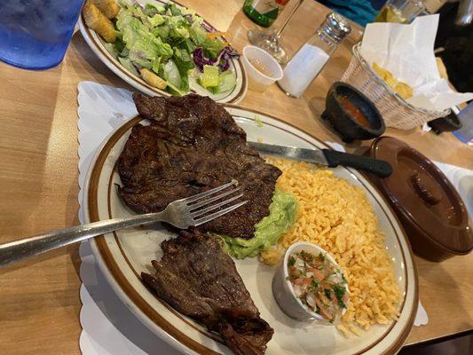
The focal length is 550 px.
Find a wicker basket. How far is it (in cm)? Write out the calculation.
Location: (386, 96)
Opposite edges: (348, 67), (421, 124)
Size in the image = √((421 - 348)² + (124 - 67)²) = 93 px
Real size ≈ 11.9 cm
Distance from the camera = focal length × real size / size in the image = 550 × 11.9 / 93 = 70.4 cm
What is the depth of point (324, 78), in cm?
76.1
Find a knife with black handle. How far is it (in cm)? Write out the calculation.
Location: (326, 158)
Opposite edges: (248, 142), (391, 169)
Size in the image = √((391 - 248)² + (169 - 142)²) = 146 px
Real size ≈ 15.0 cm
Distance from the camera = focal length × real size / size in the image = 550 × 15.0 / 146 = 56.5 cm
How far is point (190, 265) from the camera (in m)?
0.408
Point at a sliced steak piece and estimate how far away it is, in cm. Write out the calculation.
Location: (193, 161)
Opposite edges: (131, 130), (270, 199)
Size in the image = √((270 - 131)² + (199 - 130)²) = 155 px
Real size ≈ 12.8 cm
Distance from the camera = focal length × real size / size in the image = 550 × 12.8 / 155 = 45.4 cm
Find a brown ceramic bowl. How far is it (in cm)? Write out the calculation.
Location: (423, 201)
Opposite edges: (381, 137), (458, 255)
Size in the image = √((458 - 381)² + (255 - 137)²) = 141 px
Real size ≈ 15.0 cm
Distance from the camera = focal length × real size / size in the image = 550 × 15.0 / 141 = 58.5 cm
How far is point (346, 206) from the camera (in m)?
0.533
